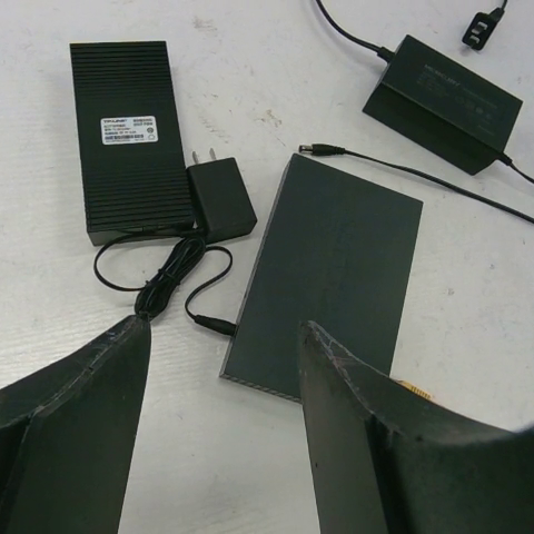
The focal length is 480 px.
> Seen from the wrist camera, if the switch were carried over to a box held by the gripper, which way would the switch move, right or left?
left
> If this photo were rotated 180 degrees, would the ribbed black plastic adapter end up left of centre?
no
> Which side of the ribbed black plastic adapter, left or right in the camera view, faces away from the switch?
left
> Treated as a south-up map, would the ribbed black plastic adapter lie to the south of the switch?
yes
